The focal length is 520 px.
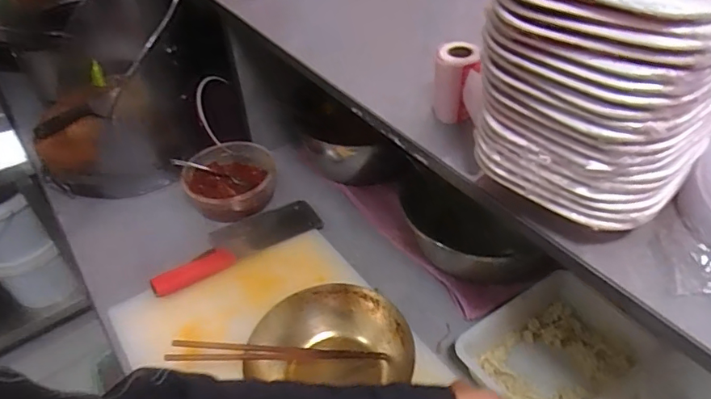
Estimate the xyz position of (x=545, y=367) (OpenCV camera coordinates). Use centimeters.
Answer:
(26.8, 23.7, 72.8)

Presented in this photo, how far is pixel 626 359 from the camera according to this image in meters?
0.706

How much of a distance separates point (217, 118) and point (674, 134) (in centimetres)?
82.0

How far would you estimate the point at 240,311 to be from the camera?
2.608 feet

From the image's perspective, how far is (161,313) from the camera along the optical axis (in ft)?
2.600

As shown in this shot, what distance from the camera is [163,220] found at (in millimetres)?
936

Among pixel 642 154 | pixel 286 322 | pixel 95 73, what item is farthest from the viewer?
pixel 95 73

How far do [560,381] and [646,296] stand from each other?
0.333m

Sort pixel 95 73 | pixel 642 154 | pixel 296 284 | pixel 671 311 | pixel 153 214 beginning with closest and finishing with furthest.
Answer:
pixel 642 154 < pixel 671 311 < pixel 296 284 < pixel 153 214 < pixel 95 73

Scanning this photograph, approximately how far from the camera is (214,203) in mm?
904

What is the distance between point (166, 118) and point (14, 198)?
509mm

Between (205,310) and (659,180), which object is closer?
(659,180)

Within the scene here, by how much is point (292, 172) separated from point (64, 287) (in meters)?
0.796

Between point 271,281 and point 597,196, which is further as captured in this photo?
point 271,281

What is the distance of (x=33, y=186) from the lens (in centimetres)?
121.4

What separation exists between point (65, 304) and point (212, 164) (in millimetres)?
760

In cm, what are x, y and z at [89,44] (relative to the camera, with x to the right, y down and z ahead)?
(-51.8, -30.3, 102.2)

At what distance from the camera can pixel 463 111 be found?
2.006 ft

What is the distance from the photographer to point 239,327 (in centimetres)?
78.5

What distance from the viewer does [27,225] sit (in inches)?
49.59

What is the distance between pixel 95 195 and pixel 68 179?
0.051 m

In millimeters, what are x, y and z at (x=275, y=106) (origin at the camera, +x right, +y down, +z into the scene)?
(-158, -184, 1026)

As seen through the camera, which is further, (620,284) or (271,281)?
(271,281)
